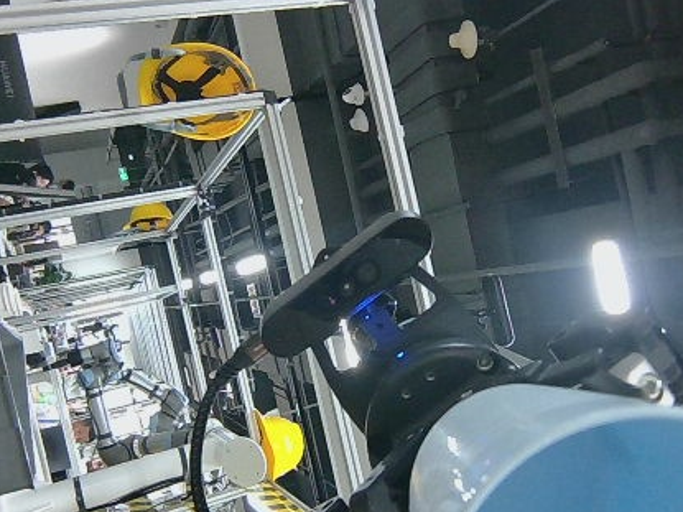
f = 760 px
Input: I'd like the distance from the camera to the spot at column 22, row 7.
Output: 1076 mm
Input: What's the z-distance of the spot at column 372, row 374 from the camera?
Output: 314 mm
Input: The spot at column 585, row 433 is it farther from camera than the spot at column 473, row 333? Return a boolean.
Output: false
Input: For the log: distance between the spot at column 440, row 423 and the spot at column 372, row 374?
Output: 122 mm
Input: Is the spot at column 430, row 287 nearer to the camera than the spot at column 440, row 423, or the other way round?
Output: the spot at column 440, row 423
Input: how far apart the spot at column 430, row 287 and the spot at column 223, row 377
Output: 109 mm
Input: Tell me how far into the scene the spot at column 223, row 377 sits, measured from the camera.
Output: 365 mm
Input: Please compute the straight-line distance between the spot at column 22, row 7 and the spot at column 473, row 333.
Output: 978 mm
